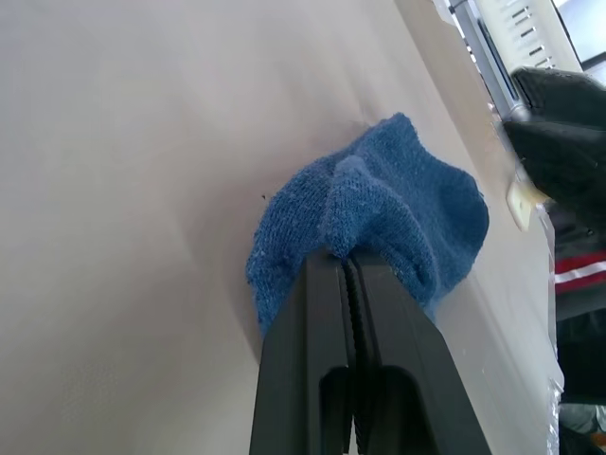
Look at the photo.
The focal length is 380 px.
(1) From the camera, how far is point (234, 133)?
Solution: 11.7 cm.
(2) Now find how far point (214, 149) is from point (208, 328).
Solution: 5.2 cm.
(3) How far from the camera would you say point (5, 320) is?
Solution: 6.2 cm.
(4) Point (62, 376) — depth?
Solution: 6.6 cm.
(5) What depth does the camera see point (149, 134) at?
Solution: 9.6 cm.
(6) Taking depth into account, what's the distance between point (234, 133) and point (149, 134)?
Solution: 2.9 cm.
(7) How far does the camera sit from point (142, 373)?
Solution: 7.6 cm.
